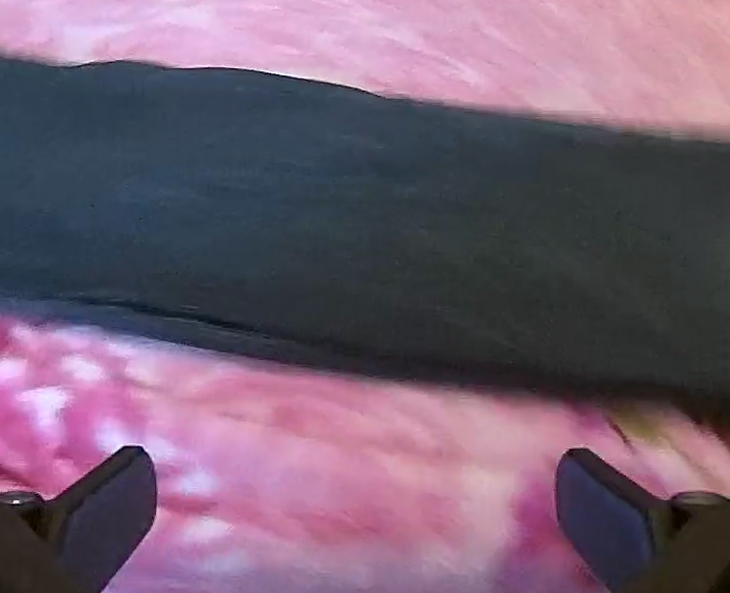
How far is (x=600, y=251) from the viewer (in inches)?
14.58

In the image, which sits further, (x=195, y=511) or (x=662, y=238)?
(x=662, y=238)

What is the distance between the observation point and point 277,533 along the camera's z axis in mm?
245

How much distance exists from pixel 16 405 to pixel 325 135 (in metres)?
0.211

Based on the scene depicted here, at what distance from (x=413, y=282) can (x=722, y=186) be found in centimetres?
25.7

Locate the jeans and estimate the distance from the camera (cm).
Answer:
(377, 230), 34.4 cm

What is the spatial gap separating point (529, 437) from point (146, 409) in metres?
0.146

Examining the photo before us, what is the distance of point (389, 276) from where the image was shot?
326 mm

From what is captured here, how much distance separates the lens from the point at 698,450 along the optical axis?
0.305m

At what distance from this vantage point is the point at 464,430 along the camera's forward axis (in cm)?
28.6

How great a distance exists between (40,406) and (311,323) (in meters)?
0.110

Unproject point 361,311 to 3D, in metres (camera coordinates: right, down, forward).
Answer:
(-0.002, 0.006, 0.309)

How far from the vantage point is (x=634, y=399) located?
0.313m

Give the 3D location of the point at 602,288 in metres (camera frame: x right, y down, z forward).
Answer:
(0.113, -0.004, 0.351)

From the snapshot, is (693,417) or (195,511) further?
(693,417)

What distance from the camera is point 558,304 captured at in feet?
1.106

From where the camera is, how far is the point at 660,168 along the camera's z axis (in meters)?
0.446
